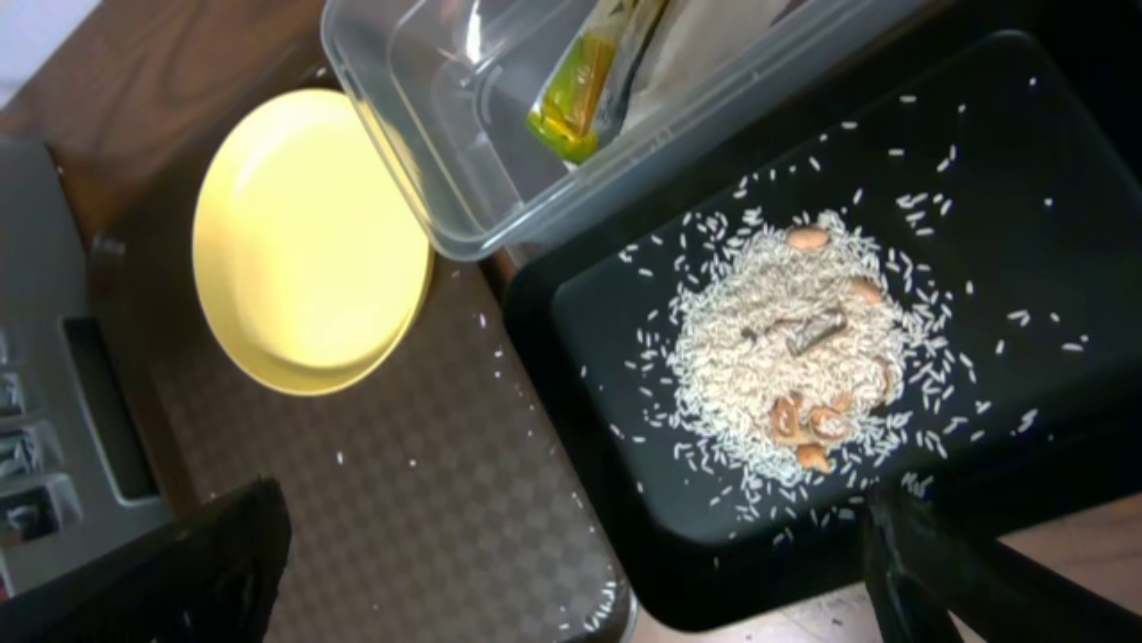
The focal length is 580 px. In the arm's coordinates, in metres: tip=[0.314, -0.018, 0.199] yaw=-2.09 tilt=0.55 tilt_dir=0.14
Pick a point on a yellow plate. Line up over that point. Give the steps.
Yellow plate: pixel (311, 243)
Going straight down, the gripper lands at: (712, 389)
Gap right in the image ~ -0.251 m
Gap up in the image ~ 0.081 m
Image right, in the arm's axes = (cos(yaw), sin(yaw)) = (cos(-2.09), sin(-2.09)) = (-0.496, -0.868)
Image up, in the arm's axes = (-sin(yaw), cos(yaw)) = (0.868, -0.496)
Move = gap right * image right + gap up * image up = -0.251 * (-0.496, -0.868) + 0.081 * (0.868, -0.496) = (0.195, 0.178) m
Target = tip + move = (0.314, -0.018) + (0.195, 0.178) = (0.509, 0.160) m
Length of the move = sqrt(0.195**2 + 0.178**2) = 0.264 m
Lined up before moving (within 0.02 m)? 0.264 >= 0.02, so no
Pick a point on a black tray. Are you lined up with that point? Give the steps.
Black tray: pixel (1048, 258)
Going straight down, the gripper lands at: (712, 389)
Gap right in the image ~ 0.135 m
Gap up in the image ~ 0.061 m
Image right, in the arm's axes = (cos(yaw), sin(yaw)) = (cos(-2.09), sin(-2.09)) = (-0.496, -0.868)
Image up, in the arm's axes = (-sin(yaw), cos(yaw)) = (0.868, -0.496)
Move = gap right * image right + gap up * image up = 0.135 * (-0.496, -0.868) + 0.061 * (0.868, -0.496) = (-0.014, -0.147) m
Target = tip + move = (0.314, -0.018) + (-0.014, -0.147) = (0.300, -0.165) m
Length of the move = sqrt((-0.014)**2 + (-0.147)**2) = 0.148 m
Lined up (within 0.02 m)? 0.148 >= 0.02, so no
